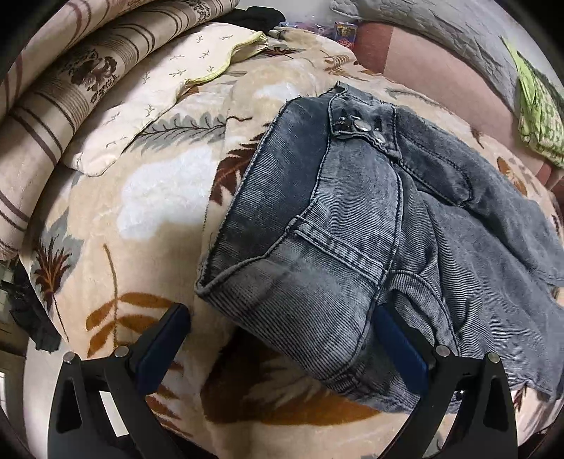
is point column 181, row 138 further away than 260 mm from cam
No
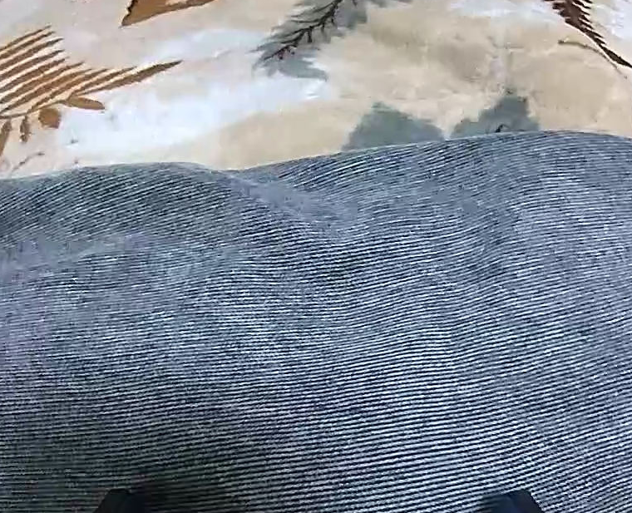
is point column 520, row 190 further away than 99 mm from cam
Yes
